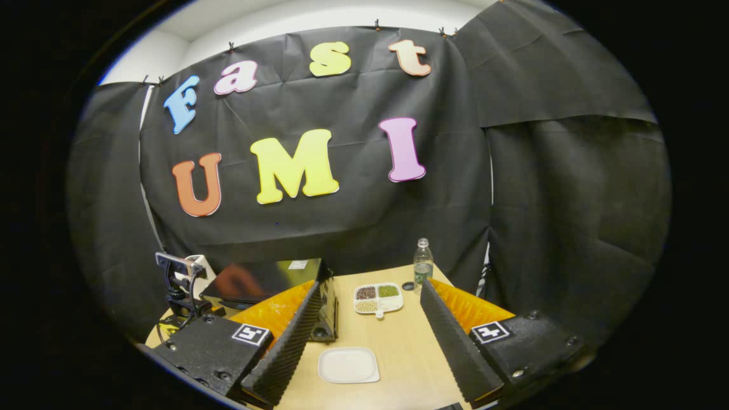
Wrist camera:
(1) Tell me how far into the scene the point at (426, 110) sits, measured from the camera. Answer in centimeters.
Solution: 77.9
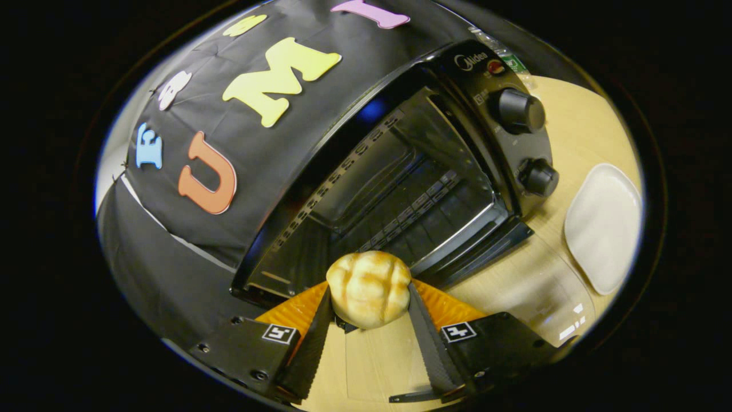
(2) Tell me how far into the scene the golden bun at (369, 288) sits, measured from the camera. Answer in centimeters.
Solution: 11.4
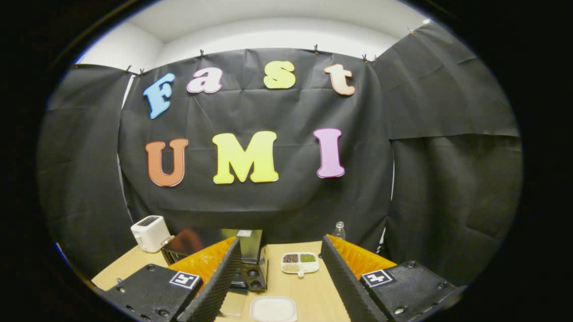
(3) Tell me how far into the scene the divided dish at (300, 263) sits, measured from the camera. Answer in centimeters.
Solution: 56.1
